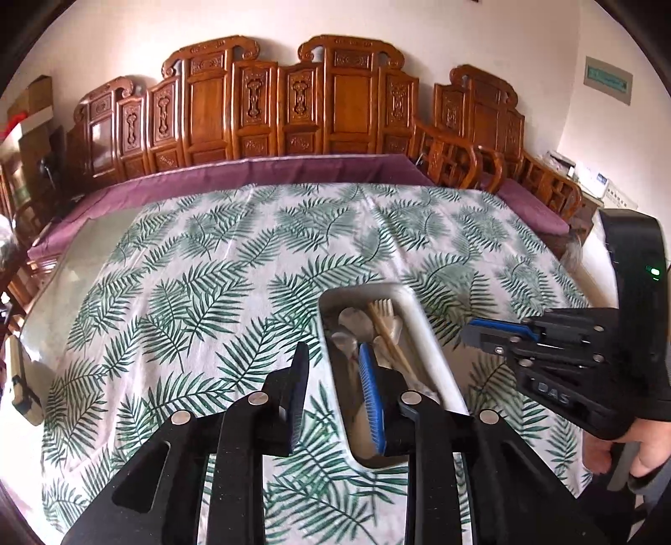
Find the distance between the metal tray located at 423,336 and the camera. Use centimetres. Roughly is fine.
~29 cm.
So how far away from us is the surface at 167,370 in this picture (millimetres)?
~267 mm.
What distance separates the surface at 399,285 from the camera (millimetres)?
~322 mm.
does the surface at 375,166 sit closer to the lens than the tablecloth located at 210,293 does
No.
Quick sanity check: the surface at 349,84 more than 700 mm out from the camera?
Yes.
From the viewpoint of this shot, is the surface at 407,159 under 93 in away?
Yes.
